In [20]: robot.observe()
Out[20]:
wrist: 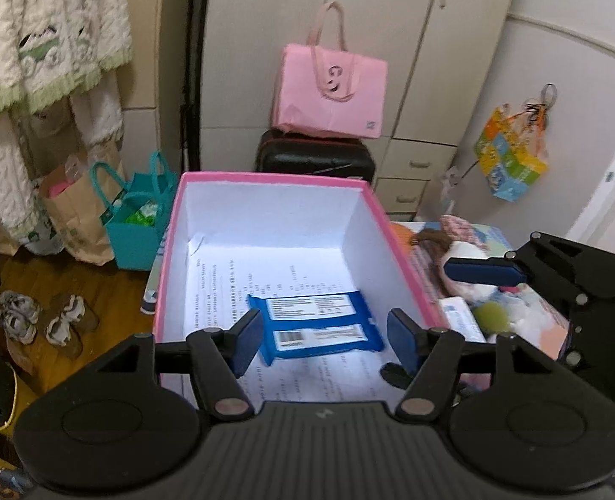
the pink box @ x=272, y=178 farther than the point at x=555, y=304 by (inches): 7.8
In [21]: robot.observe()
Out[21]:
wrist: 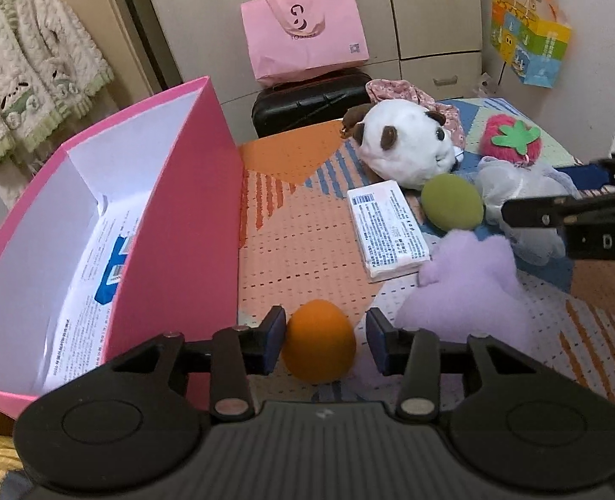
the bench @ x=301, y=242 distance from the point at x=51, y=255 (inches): 10.3
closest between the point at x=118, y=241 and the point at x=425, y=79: point at x=118, y=241
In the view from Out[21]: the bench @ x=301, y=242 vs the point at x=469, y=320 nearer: point at x=469, y=320
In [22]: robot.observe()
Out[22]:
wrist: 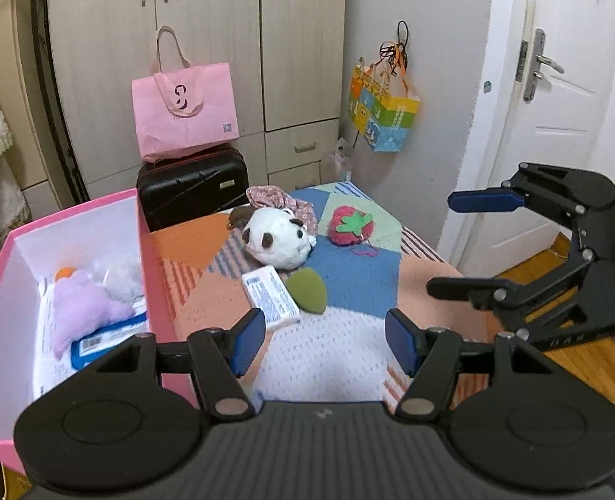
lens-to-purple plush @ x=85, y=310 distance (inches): 10.8
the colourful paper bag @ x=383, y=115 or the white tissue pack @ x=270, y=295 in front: white tissue pack
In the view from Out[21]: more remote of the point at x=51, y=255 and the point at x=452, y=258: point at x=51, y=255
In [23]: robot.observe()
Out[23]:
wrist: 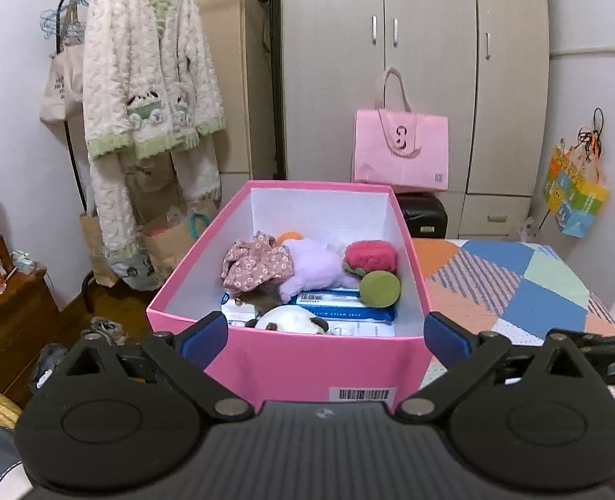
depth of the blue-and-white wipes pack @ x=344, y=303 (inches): 13.7
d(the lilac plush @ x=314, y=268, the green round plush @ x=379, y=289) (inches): 3.1
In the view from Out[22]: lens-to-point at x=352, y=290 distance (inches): 15.0
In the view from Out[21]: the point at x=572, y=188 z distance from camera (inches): 6.1
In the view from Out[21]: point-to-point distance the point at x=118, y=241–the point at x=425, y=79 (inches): 43.1
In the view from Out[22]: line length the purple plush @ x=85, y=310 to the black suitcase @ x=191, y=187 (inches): 26.6
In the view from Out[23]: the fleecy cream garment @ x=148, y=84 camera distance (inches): 29.7
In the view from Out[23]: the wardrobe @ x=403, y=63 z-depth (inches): 36.4
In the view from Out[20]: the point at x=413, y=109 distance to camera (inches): 41.8
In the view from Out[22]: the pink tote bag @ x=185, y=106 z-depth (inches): 33.0
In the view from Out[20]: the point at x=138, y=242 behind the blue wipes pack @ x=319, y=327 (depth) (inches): 20.6
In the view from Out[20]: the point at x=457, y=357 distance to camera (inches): 3.3
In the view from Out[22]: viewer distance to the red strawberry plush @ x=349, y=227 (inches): 16.5
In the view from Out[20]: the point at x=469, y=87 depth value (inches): 40.1
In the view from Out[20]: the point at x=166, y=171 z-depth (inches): 36.3
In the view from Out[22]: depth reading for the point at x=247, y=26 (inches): 33.9
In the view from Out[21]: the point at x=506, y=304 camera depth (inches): 5.5
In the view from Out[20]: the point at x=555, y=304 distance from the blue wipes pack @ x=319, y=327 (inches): 8.8
